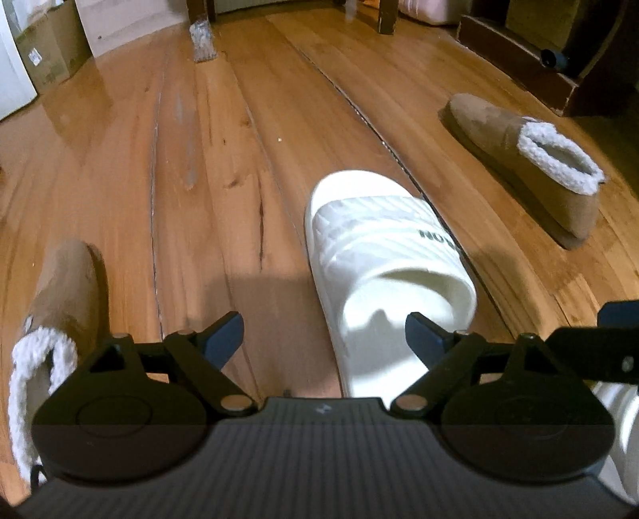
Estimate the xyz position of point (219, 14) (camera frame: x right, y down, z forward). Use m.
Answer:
(-0.327, -0.740, 0.667)

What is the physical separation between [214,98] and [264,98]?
0.263 feet

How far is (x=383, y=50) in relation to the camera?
1.639 feet

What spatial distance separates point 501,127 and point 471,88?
0.794 ft

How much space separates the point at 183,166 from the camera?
0.309 m

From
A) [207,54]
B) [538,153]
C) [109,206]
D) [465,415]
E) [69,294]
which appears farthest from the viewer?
[207,54]

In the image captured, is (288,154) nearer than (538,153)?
No

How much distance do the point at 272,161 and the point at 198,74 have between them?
314 mm

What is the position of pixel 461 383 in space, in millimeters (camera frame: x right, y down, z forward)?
(37, 36, 68)

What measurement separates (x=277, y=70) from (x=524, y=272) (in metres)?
0.470

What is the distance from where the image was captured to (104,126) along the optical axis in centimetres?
37.0

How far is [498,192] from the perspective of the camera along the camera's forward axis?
0.299 meters

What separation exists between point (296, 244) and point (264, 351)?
0.097m

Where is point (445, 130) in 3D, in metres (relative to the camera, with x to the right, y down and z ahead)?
(0.165, -0.163, 0.356)

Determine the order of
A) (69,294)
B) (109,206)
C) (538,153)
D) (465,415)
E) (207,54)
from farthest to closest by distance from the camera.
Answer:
(207,54) > (109,206) > (538,153) > (69,294) > (465,415)

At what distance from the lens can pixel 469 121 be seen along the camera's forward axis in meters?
0.309

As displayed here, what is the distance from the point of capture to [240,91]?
397mm

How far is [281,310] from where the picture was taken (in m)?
0.227

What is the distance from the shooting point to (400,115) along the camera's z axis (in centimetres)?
36.7

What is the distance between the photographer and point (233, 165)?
0.309 meters

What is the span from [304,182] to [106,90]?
56.1 cm

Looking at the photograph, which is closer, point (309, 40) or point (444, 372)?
point (444, 372)

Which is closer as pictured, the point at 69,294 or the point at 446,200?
the point at 69,294
